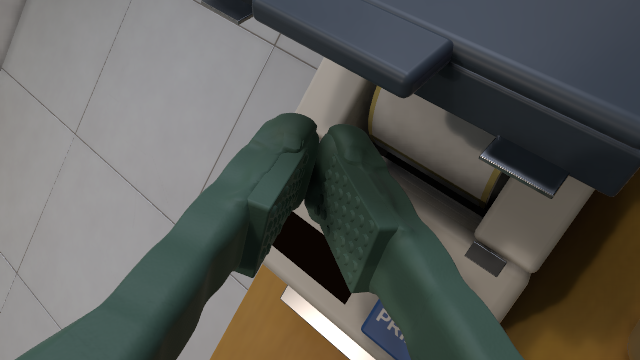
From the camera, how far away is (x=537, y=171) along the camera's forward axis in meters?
0.09

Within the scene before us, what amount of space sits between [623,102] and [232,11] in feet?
0.32

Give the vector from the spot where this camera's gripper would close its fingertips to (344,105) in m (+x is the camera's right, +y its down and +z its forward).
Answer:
(0.014, -0.027, 0.069)

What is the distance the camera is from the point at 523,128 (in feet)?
0.30

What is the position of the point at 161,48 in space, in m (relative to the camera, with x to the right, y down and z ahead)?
(-0.496, -0.412, 1.429)

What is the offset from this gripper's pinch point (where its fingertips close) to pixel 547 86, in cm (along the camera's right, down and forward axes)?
(4.5, -1.1, -5.0)

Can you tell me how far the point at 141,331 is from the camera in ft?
0.22

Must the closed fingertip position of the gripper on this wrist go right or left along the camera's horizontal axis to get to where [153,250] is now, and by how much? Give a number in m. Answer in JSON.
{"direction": "left", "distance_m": 0.026}

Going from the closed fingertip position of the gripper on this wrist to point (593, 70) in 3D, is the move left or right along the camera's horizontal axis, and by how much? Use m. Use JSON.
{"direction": "right", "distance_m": 0.055}

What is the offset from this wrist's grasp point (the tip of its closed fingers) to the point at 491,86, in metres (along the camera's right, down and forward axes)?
(0.037, -0.013, -0.043)

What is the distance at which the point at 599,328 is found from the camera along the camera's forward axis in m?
0.23

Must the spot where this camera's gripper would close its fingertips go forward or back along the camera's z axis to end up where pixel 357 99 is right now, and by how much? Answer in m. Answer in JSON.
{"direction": "forward", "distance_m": 0.068}

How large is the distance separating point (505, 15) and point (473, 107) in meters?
0.02

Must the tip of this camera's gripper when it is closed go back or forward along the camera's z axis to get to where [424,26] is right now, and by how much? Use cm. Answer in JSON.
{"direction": "back", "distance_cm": 3.9}

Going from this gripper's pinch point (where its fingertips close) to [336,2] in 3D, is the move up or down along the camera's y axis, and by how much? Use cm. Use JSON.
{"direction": "up", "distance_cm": 3.3}

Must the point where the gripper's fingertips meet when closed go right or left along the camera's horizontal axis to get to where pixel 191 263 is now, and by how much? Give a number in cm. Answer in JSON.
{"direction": "left", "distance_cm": 2.0}

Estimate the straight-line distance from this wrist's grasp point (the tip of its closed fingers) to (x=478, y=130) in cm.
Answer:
7.9

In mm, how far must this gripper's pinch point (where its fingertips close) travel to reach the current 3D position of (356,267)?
41

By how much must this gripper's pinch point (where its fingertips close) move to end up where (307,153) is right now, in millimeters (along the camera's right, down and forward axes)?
(-1, -1, -16)

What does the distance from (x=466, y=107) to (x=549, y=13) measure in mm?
27
